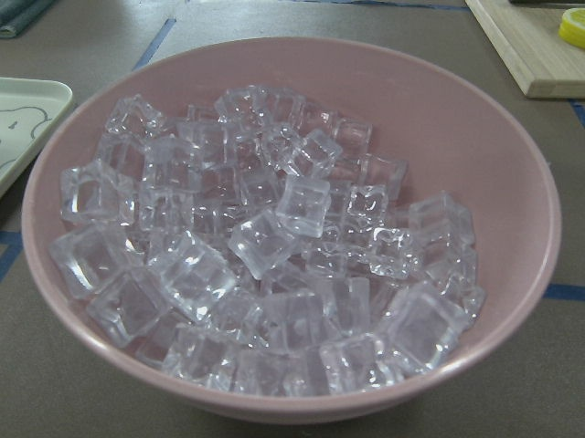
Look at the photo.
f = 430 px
camera to the spot at pixel (451, 400) distance pls
Answer in inches. Return JSON.

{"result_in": 7.9}

Estimate the camera's range to the spot at pixel (78, 249). Answer in inches. Return JSON.

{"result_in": 5.9}

What depth does the camera see the spot at pixel (292, 22) at, in inches? Return JSON.

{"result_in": 18.7}

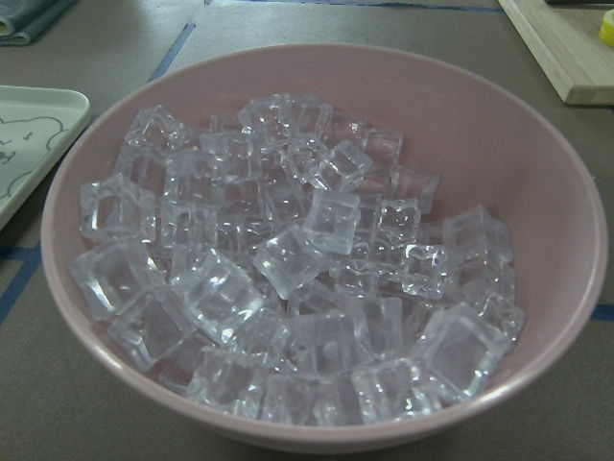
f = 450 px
camera to the spot at pixel (129, 81) distance pls
Answer in inches. Return JSON.

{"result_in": 15.9}

Estimate the camera's range to the spot at pixel (546, 158). Answer in inches. Return JSON.

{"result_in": 7.6}

What depth does the camera see the spot at pixel (483, 49) at, in inches? Return JSON.

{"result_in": 17.3}

